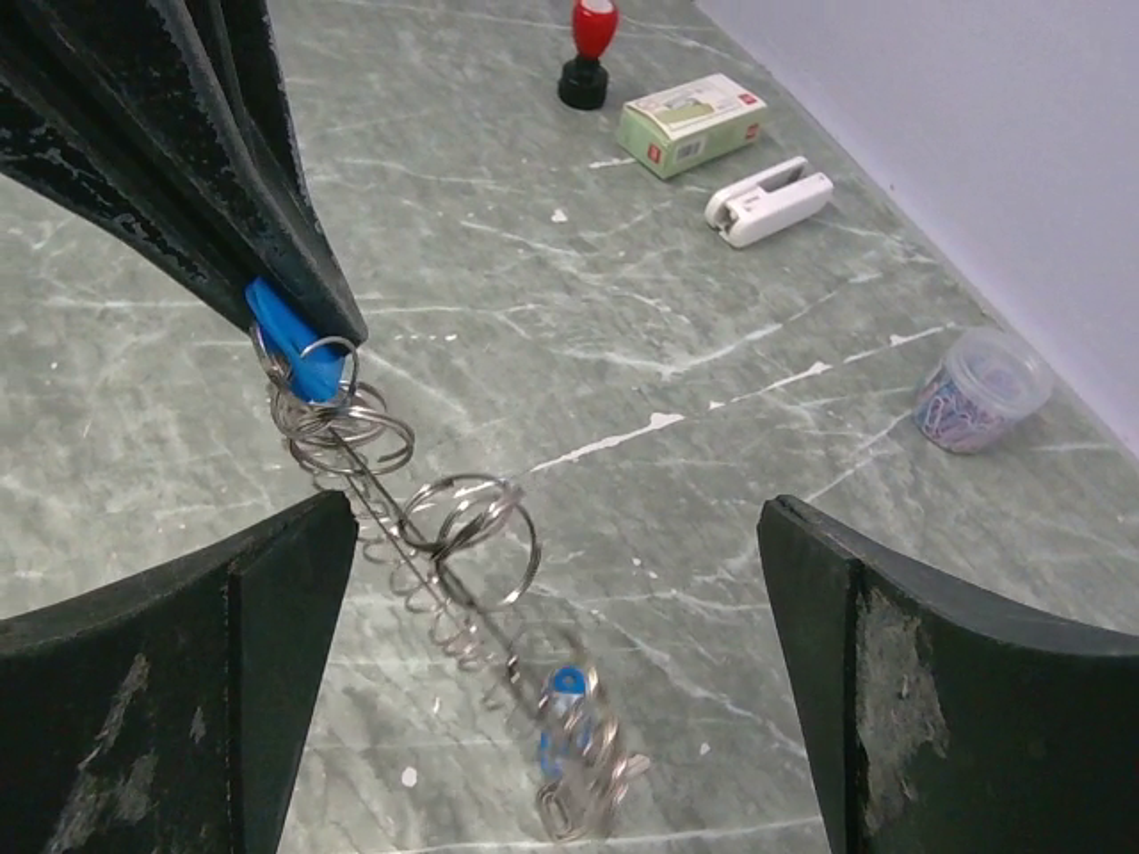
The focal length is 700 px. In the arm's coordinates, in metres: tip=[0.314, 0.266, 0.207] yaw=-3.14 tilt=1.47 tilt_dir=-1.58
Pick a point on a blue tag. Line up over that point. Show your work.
Blue tag: pixel (287, 333)
Going straight down, the gripper lands at: (505, 704)
Gap right in the picture ≈ -0.051 m
Gap up in the picture ≈ 0.003 m
Picture right, in the arm's axes = (cos(yaw), sin(yaw)) = (cos(-3.14), sin(-3.14)) = (-1.000, -0.002)
Picture up, in the arm's axes = (-sin(yaw), cos(yaw)) = (0.002, -1.000)
Move = gap right × picture right + gap up × picture up = -0.051 × (-1.000, -0.002) + 0.003 × (0.002, -1.000) = (0.051, -0.003) m
Target = tip + move = (0.314, 0.266) + (0.051, -0.003) = (0.365, 0.263) m
Distance to move = √(0.051² + (-0.003)²) = 0.051 m
Lined up before the move (within 0.02 m)? 0.051 ≥ 0.02, so no
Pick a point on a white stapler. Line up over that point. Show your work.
White stapler: pixel (773, 200)
Going straight down, the gripper lands at: (505, 704)
Gap right in the picture ≈ 0.167 m
Gap up in the picture ≈ 0.343 m
Picture right, in the arm's axes = (cos(yaw), sin(yaw)) = (cos(-3.14), sin(-3.14)) = (-1.000, -0.002)
Picture up, in the arm's axes = (-sin(yaw), cos(yaw)) = (0.002, -1.000)
Move = gap right × picture right + gap up × picture up = 0.167 × (-1.000, -0.002) + 0.343 × (0.002, -1.000) = (-0.166, -0.343) m
Target = tip + move = (0.314, 0.266) + (-0.166, -0.343) = (0.148, -0.077) m
Distance to move = √((-0.166)² + (-0.343)²) = 0.381 m
Lined up before the move (within 0.02 m)? 0.381 ≥ 0.02, so no
